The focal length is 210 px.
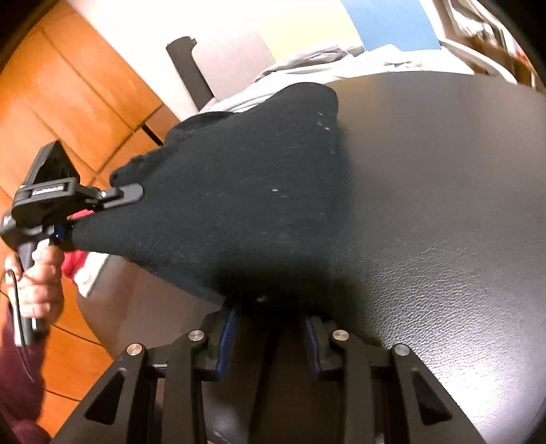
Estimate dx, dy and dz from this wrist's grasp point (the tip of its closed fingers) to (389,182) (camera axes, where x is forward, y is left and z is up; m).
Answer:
(0.028, -0.104, 0.085)

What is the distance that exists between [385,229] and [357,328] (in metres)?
0.073

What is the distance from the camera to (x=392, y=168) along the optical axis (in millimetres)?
163

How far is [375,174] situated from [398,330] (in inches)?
5.29

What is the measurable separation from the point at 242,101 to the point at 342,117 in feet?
2.020

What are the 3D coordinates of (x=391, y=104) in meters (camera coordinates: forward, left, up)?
(0.227, -0.184, 0.199)

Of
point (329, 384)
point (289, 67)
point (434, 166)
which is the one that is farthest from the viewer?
point (289, 67)

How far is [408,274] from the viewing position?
0.113 meters

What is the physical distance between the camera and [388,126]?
0.664 ft

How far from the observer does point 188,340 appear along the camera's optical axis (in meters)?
0.074

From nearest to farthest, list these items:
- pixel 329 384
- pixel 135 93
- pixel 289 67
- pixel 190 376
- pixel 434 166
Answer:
pixel 190 376, pixel 329 384, pixel 434 166, pixel 289 67, pixel 135 93

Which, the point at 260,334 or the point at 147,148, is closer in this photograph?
the point at 260,334

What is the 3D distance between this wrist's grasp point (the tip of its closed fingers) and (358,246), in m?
0.072

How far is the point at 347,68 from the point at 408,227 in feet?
2.378

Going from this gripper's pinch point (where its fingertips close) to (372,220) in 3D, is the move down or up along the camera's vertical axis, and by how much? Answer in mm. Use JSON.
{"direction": "up", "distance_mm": 50}

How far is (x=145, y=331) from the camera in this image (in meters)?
0.219

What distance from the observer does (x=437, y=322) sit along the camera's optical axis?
0.088 meters

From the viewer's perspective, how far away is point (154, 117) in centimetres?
110.0

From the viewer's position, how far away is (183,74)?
0.850 meters

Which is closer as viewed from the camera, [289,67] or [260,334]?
[260,334]

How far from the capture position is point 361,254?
0.452 ft

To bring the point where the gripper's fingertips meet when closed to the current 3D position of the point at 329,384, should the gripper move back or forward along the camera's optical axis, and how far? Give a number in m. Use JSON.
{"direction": "back", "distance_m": 0.026}

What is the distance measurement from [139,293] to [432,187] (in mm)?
376

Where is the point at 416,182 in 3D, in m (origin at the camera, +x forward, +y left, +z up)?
(0.143, -0.125, 0.047)

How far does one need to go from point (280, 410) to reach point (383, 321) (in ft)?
0.289

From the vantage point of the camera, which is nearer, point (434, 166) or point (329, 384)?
point (329, 384)

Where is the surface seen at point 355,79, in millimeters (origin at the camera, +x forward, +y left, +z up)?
(324, -183, 335)
